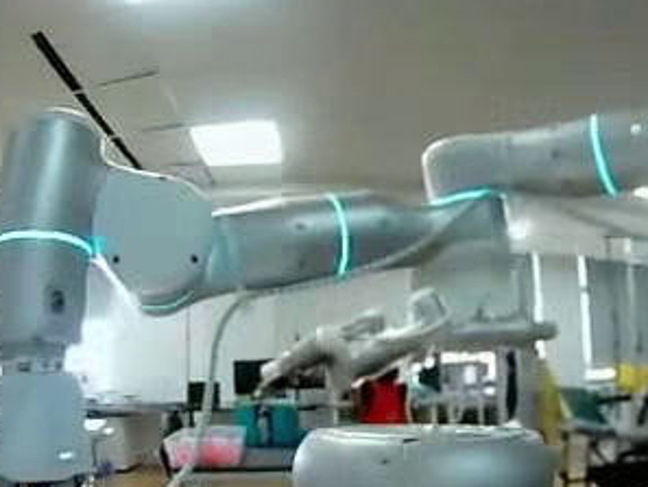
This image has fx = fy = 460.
depth of pixel (110, 184)
Report lengths in m. Answer in a sentence. I'd say 0.36m.
Compute the depth of pixel (136, 361) in camera coordinates. Report lengths in m. Tell me briefly. Somewhere near 4.41m.
Tell me the distance from the camera to pixel (306, 105). Report lengths in m. Answer in a sentence. I'd say 2.90m.
Let me know the depth of pixel (206, 153). Report lengths in m. Answer in a sentence. That's 3.42m.
distance from camera to pixel (265, 437)? Report lengths in m. Tell me briefly. Approximately 1.65m.
need distance pixel (265, 437) to pixel (409, 57)
Report lengths in m. Tell me briefly. Close to 2.02m.
In this image, which is closer: pixel (190, 153) or pixel (409, 57)? Answer in a sentence. The closer one is pixel (409, 57).
